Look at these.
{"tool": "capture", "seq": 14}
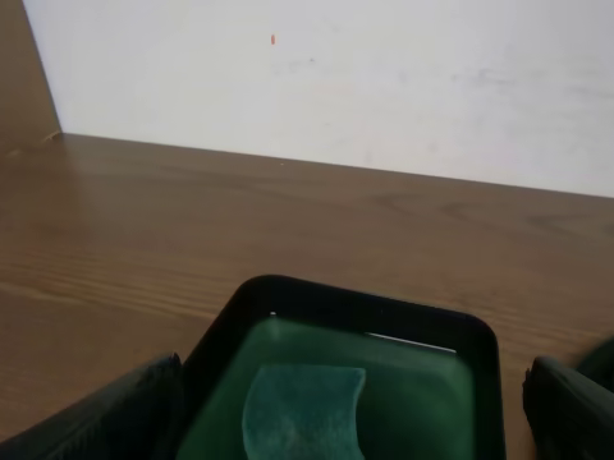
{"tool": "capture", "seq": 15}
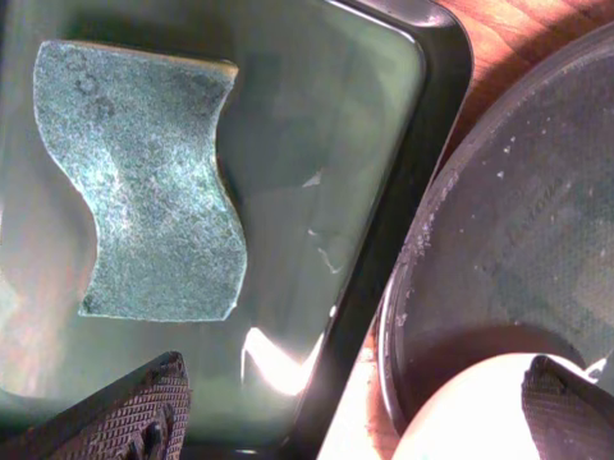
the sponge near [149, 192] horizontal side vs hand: Left
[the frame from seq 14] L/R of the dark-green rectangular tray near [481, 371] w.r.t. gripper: Right
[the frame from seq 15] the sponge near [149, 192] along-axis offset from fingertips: 3.5 in
